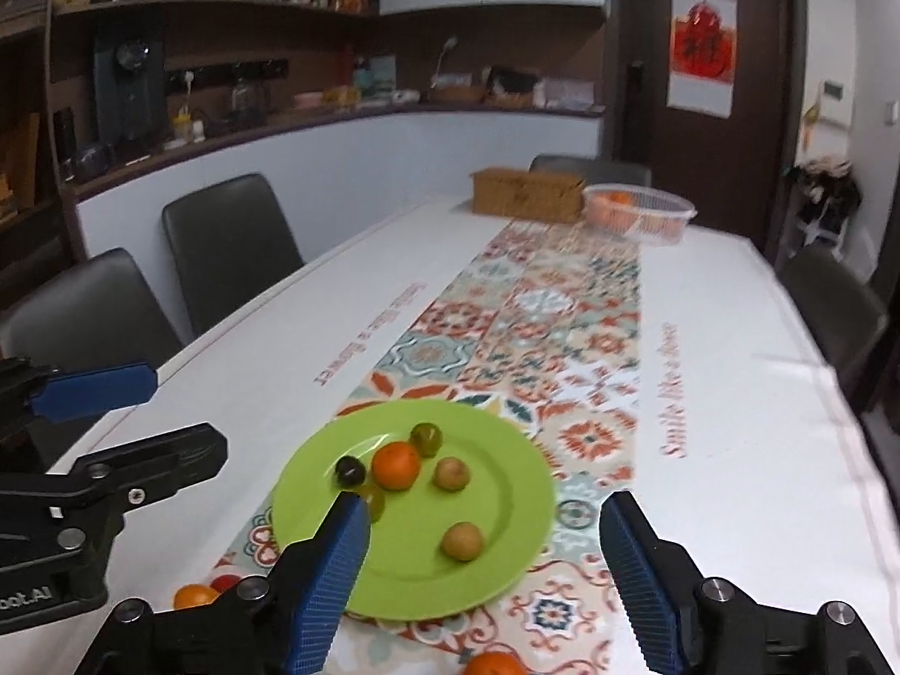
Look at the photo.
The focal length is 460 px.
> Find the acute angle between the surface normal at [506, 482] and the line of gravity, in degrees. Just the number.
27
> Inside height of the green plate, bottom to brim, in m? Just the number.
0.016
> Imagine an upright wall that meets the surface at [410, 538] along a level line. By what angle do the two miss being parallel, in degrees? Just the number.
90
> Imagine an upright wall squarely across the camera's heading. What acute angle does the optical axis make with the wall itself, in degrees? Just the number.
60
